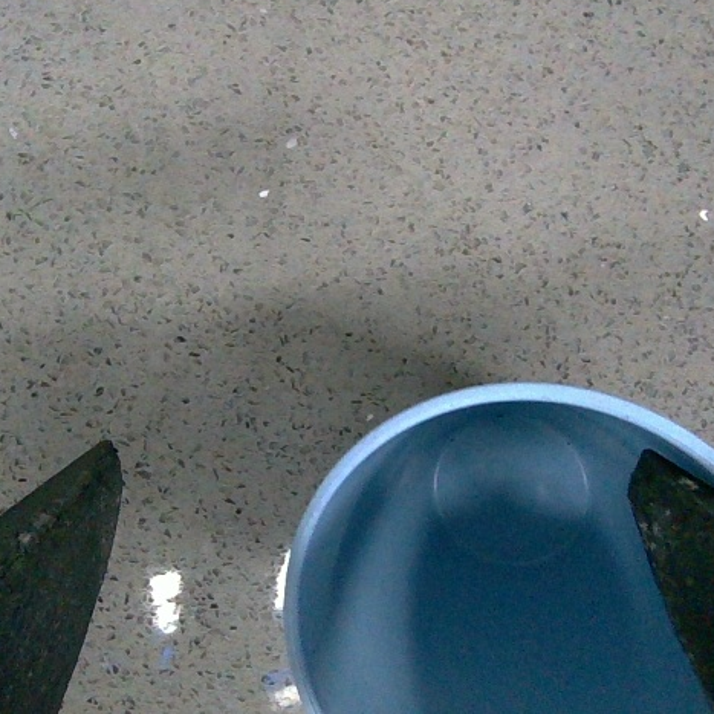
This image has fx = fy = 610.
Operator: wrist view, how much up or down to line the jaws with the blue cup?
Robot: down: 0.071 m
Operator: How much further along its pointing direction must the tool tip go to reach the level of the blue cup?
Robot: approximately 0.038 m
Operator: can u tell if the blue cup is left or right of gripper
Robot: right
